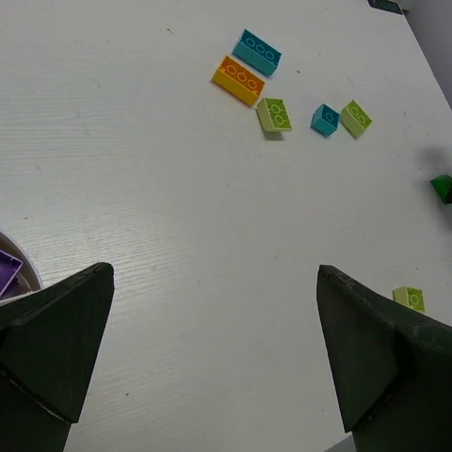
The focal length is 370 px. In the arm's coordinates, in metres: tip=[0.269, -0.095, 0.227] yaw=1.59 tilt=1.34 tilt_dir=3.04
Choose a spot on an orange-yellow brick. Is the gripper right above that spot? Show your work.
Orange-yellow brick: pixel (232, 75)
Where the gripper would land: (112, 338)
Gap right in the image ≈ 0.101 m
Gap up in the image ≈ 0.328 m
Image right, in the arm's axes = (cos(yaw), sin(yaw)) = (cos(1.59), sin(1.59)) = (-0.019, 1.000)
Image up, in the arm's axes = (-sin(yaw), cos(yaw)) = (-1.000, -0.019)
Move = gap right × image right + gap up × image up = 0.101 × (-0.019, 1.000) + 0.328 × (-1.000, -0.019) = (-0.330, 0.095) m
New position = tip + move = (0.269, -0.095) + (-0.330, 0.095) = (-0.061, 0.000) m
Distance to move = √((-0.330)² + 0.095²) = 0.343 m
Lined up (within 0.02 m)? 0.343 ≥ 0.02, so no
